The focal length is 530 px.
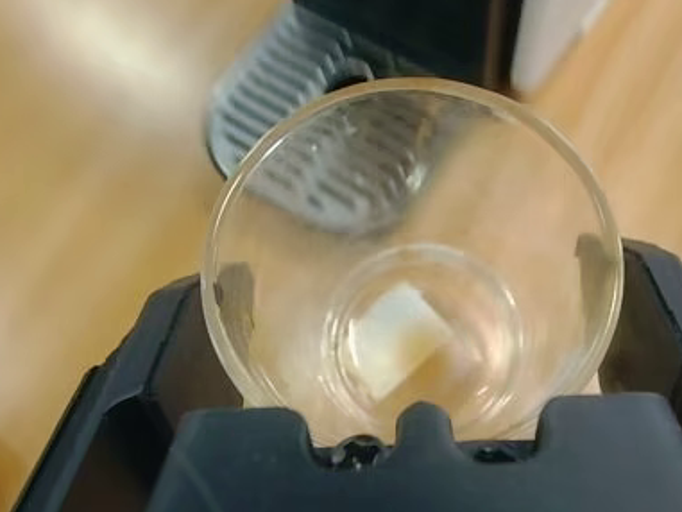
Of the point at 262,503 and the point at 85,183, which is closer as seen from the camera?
the point at 262,503

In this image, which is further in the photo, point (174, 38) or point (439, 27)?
point (174, 38)

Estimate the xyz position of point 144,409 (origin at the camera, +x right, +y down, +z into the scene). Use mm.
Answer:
(-30, 24, 85)

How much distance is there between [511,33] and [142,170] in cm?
15.1

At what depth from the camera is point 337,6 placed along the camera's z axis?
0.655ft

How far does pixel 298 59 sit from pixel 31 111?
12.3cm

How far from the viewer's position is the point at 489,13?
16.0cm

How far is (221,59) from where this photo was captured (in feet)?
0.801

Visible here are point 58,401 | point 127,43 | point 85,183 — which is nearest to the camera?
point 58,401

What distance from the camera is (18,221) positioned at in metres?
0.231

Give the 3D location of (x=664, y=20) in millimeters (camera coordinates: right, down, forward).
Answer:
(136, -100, 214)

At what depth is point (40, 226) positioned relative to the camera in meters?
0.229

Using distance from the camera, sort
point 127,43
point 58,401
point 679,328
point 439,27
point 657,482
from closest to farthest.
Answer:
point 657,482, point 679,328, point 439,27, point 58,401, point 127,43

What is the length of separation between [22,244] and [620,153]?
0.772 feet

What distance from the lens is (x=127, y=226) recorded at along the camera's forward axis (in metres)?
0.222

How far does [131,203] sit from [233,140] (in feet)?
0.181

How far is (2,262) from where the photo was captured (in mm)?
226

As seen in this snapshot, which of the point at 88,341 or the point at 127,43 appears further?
the point at 127,43

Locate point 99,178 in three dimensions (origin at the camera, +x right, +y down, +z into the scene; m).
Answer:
(-0.096, -0.031, 0.232)

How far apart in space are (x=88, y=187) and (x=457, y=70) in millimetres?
152

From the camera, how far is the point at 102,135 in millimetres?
240

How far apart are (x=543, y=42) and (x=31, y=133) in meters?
0.209

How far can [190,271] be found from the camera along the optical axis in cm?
21.0
